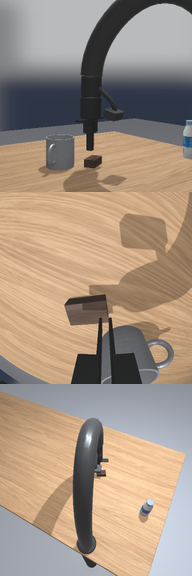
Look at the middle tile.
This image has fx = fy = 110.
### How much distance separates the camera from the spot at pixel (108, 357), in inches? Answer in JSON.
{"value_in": 4.7}

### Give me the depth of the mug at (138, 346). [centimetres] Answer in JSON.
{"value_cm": 12.1}

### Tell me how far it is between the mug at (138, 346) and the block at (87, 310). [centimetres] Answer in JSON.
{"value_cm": 8.4}

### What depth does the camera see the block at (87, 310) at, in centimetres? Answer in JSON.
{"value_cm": 13.6}

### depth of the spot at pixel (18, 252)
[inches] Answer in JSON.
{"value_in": 5.6}

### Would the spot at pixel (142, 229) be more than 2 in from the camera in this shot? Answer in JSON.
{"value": true}

